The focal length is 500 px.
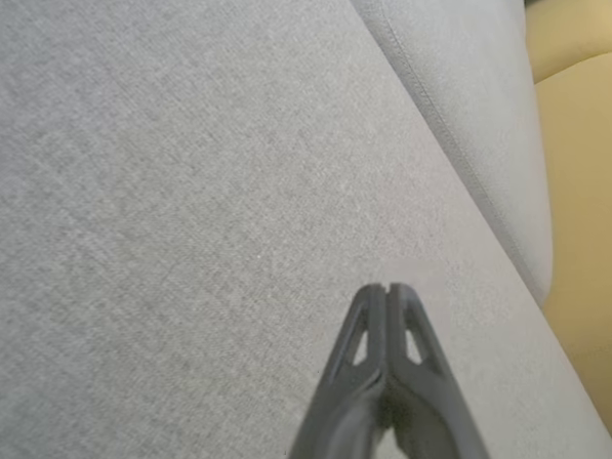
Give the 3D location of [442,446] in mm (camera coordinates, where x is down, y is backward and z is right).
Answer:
(29, -63, 18)

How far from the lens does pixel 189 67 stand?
209 millimetres

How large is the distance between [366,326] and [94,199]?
4.04 inches

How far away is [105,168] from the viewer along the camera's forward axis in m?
0.166

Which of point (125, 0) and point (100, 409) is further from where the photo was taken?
point (125, 0)

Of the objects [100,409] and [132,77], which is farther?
[132,77]

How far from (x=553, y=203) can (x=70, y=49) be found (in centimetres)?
103.4

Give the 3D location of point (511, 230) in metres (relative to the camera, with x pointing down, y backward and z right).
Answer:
(0.000, -0.681, 0.291)

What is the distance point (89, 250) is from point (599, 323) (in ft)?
2.557

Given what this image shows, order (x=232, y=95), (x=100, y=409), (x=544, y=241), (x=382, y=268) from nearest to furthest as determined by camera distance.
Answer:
(x=100, y=409) → (x=232, y=95) → (x=382, y=268) → (x=544, y=241)

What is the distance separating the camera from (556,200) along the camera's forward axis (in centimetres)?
101.4

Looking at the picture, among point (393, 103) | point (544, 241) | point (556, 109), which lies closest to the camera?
point (393, 103)

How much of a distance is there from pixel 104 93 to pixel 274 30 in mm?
121

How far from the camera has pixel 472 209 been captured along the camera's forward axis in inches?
17.41

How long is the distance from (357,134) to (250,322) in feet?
0.488

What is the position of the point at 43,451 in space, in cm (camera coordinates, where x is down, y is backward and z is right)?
(5.5, -13.0, -6.4)

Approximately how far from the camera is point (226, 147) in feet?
0.677

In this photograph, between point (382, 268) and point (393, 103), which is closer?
point (382, 268)

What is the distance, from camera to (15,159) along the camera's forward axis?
0.487ft

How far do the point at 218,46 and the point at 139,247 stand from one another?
0.350ft

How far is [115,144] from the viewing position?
172 mm

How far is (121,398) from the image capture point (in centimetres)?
14.6

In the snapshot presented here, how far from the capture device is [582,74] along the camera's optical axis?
140.6cm
